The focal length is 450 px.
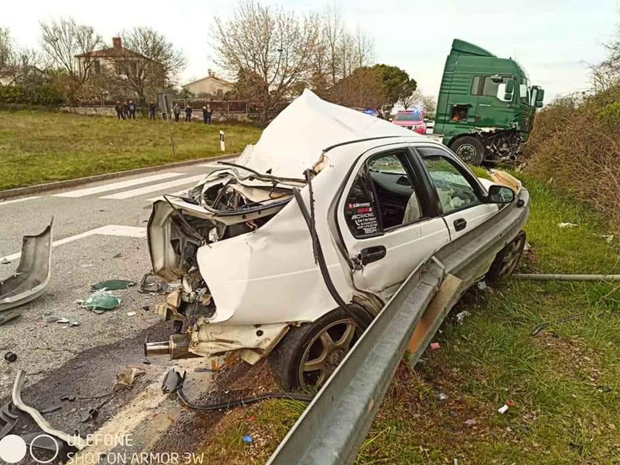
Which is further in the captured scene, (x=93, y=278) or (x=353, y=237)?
(x=93, y=278)

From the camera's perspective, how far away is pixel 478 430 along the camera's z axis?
2.65 meters

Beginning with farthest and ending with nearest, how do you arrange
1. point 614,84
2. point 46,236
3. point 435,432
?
point 614,84, point 46,236, point 435,432

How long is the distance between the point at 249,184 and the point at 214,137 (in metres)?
22.4

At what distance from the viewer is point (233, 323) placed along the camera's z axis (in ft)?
8.62

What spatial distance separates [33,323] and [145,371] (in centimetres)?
153

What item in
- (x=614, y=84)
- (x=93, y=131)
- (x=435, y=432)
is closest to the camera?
(x=435, y=432)

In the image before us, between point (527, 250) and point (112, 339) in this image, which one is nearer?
point (112, 339)

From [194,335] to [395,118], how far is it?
79.1 ft

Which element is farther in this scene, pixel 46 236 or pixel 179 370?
pixel 46 236

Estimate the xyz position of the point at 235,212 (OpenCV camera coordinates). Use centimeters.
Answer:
(-45, -12, 272)

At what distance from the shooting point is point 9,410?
2.93 meters

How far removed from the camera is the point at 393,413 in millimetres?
2733

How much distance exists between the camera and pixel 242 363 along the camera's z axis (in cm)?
352

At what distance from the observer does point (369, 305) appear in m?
2.95

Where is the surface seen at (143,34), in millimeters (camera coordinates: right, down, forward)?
(-15116, -17958, 40526)

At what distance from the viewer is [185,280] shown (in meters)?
3.22

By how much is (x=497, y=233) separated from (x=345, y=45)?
3485 cm

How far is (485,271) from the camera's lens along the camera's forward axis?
12.8ft

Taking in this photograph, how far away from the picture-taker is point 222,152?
61.6 ft

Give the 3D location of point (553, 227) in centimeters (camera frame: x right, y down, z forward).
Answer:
(374, -7, 684)

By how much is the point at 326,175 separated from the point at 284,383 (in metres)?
1.34

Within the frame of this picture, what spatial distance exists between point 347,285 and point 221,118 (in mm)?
34177
